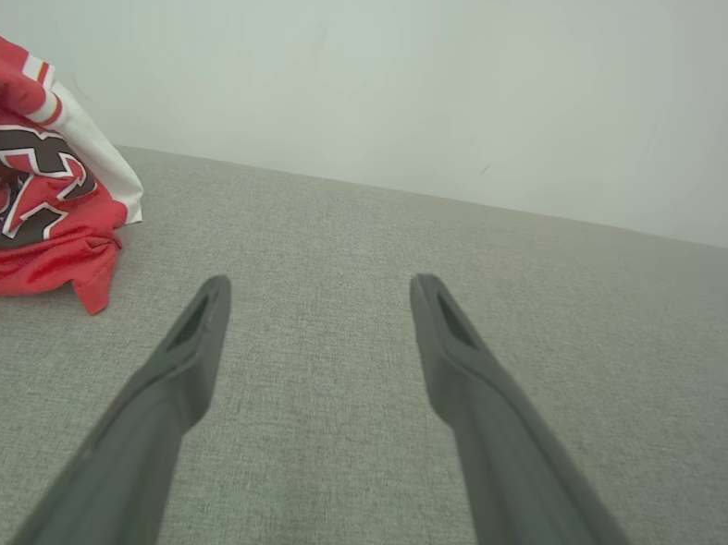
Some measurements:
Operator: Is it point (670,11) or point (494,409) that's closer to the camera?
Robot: Point (494,409).
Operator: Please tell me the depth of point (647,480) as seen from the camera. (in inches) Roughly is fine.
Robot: 9 inches.
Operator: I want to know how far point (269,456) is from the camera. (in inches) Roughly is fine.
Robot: 8 inches.
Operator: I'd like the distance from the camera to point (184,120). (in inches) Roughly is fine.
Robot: 24 inches.
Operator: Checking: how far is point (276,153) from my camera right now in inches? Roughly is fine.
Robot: 25 inches.
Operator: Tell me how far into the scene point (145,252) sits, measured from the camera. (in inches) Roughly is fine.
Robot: 11 inches.
